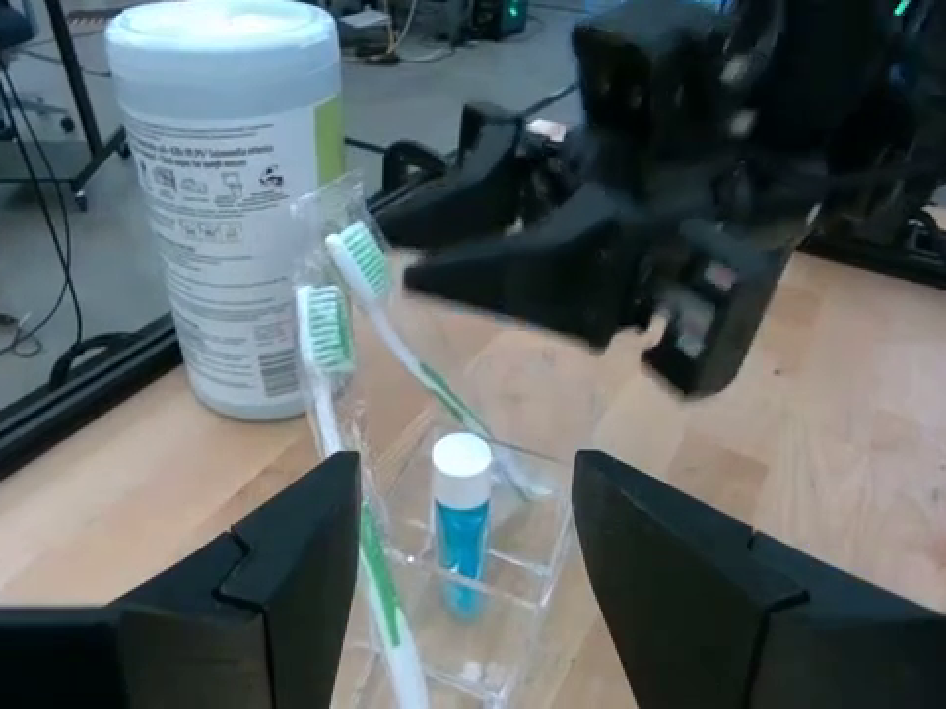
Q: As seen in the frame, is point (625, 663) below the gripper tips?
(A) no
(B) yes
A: (B)
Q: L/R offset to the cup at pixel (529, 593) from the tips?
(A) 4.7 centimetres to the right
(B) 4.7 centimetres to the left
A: (A)
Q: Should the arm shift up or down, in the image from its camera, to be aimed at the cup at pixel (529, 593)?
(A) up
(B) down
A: (B)
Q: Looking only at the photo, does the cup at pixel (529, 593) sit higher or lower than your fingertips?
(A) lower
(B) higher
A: (A)
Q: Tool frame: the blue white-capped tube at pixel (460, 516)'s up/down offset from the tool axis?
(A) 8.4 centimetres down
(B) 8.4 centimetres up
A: (A)
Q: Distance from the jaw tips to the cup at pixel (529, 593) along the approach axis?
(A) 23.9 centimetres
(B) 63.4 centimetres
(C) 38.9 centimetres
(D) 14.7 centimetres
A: (D)
